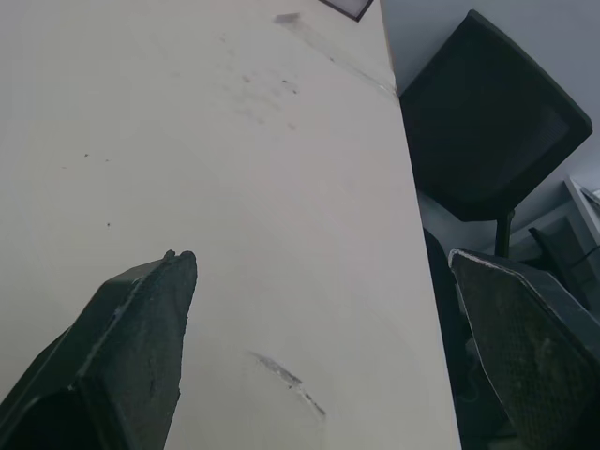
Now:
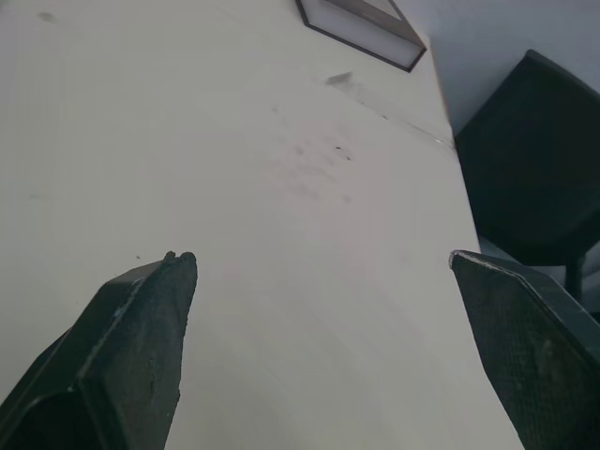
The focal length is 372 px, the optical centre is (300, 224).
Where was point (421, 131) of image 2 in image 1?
[366, 77]
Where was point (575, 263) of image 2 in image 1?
[505, 218]
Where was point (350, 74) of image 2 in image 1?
[298, 15]
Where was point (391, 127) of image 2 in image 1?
[337, 69]
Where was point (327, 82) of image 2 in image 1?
[275, 21]
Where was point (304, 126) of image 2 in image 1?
[251, 58]
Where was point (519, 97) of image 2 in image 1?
[461, 57]
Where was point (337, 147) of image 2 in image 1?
[284, 82]
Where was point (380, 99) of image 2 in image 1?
[327, 43]
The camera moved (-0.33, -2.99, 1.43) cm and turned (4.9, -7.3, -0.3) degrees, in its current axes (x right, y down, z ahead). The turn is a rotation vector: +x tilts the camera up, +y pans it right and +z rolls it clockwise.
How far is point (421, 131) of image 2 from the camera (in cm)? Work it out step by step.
Same point in image 1: (366, 77)
Lens distortion: small
With the camera's turn undone = (366, 77) rotated by (-4.9, 7.3, 0.3) degrees = (414, 109)
Disparity in y = 109 - 131 = -22 px
Pixels from centre = 109 - 224 = -115 px
Depth = (focal length * move down - pixels from centre * move ahead) / disparity = (372 * (-2.99) - (-115) * 1.43) / (-22) = (-1112.28 - (-164.45)) / (-22) = -947.83 / (-22) = 43.1 cm
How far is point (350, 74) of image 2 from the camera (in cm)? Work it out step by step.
Same point in image 1: (298, 15)
Lens distortion: small
With the camera's turn undone = (298, 15) rotated by (-4.9, 7.3, 0.3) degrees = (346, 54)
Disparity in y = 54 - 74 = -20 px
Pixels from centre = 54 - 224 = -170 px
Depth = (focal length * move down - pixels from centre * move ahead) / disparity = (372 * (-2.99) - (-170) * 1.43) / (-20) = (-1112.28 - (-243.1)) / (-20) = -869.18 / (-20) = 43.5 cm
